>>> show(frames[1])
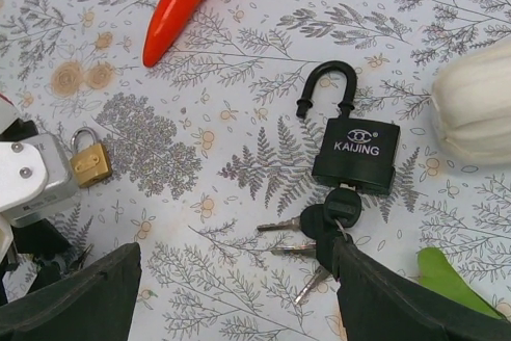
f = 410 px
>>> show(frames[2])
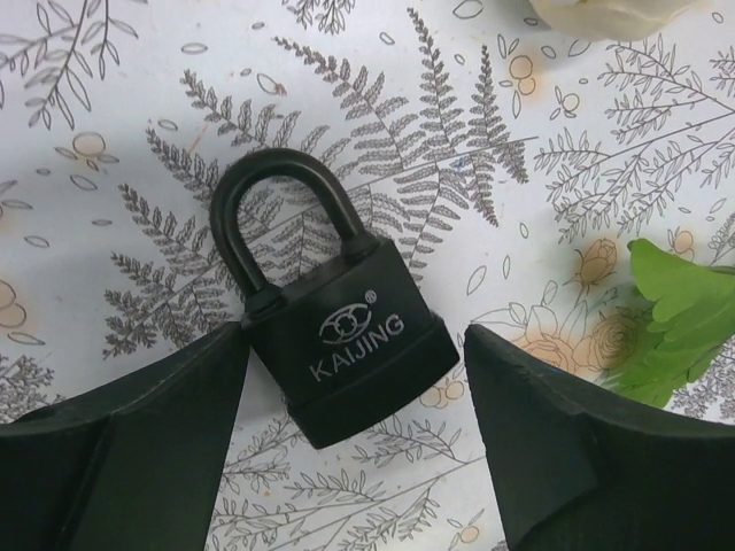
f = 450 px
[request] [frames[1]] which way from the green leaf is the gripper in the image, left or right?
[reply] left
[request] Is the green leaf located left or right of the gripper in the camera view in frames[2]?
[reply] right
